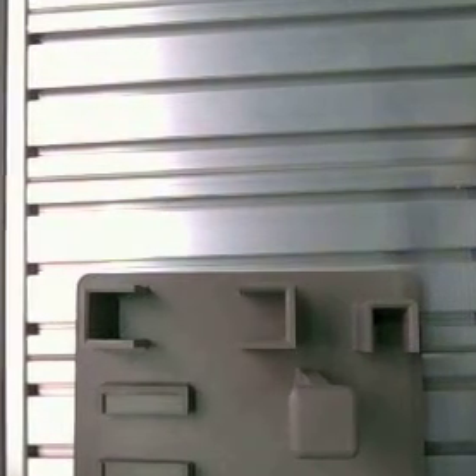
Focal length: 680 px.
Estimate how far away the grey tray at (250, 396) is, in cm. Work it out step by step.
True span ~ 21.9 cm
Edge pixels: (74, 438), (425, 438)
Span in pixels = 425 - 74 = 351 px
Distance from the camera = focal length * true span / span in pixels = 680 * 21.9 / 351 = 42.4 cm
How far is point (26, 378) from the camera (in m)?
0.458
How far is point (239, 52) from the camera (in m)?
0.456
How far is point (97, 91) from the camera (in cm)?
46.8
